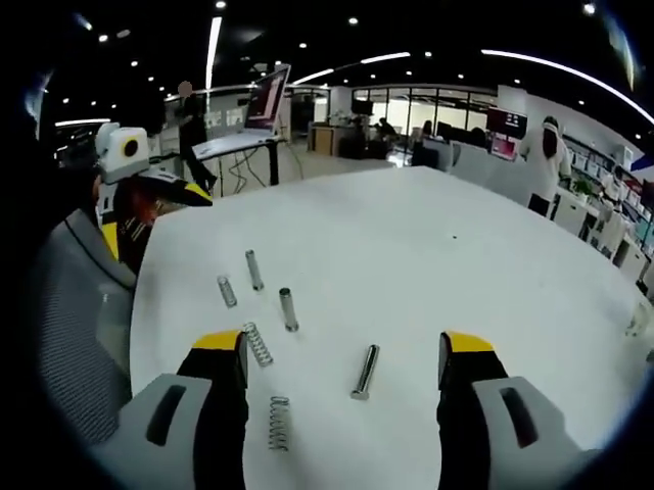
**Which of the surface at (318,74) and the surface at (228,301) is at the greater distance from the camera? Reply in plain English.**
Comparing the surface at (228,301) and the surface at (318,74), the more distant object is the surface at (318,74).

**Please report the distance between the lens and the surface at (435,203). Reply in plain English.**
Relative to the camera, the surface at (435,203) sits at a depth of 57.4 centimeters.

**At what distance from the camera does the surface at (444,209) appear? Reply in plain English.**
The camera sees the surface at (444,209) at a depth of 53.8 centimeters.

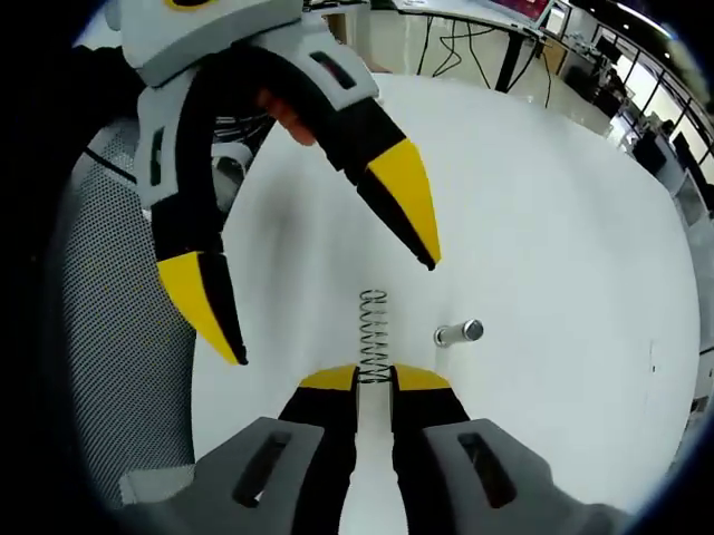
**Which of the surface at (359,429) and the surface at (338,203) is at the greater distance from the camera? Reply in plain English.**
Comparing the surface at (338,203) and the surface at (359,429), the more distant object is the surface at (338,203).

**Please report the distance between the lens and the surface at (512,130). Reply in plain English.**
Relative to the camera, the surface at (512,130) sits at a depth of 25.5 centimeters.

**At what distance from the camera does the surface at (435,94) appear? Reply in plain English.**
The camera sees the surface at (435,94) at a depth of 28.7 centimeters.

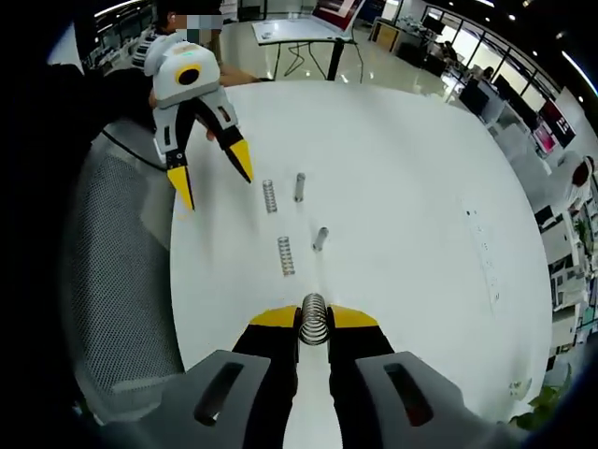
**Which of the surface at (176,279) and the surface at (391,193) is at the greater distance from the camera? Reply in plain English.**
Comparing the surface at (391,193) and the surface at (176,279), the more distant object is the surface at (391,193).

**Please report the distance between the lens and the surface at (236,258). Reply in plain English.**
Relative to the camera, the surface at (236,258) sits at a depth of 25.9 centimeters.

**At what distance from the camera does the surface at (296,318) appear? Reply in plain English.**
The camera sees the surface at (296,318) at a depth of 9.8 centimeters.

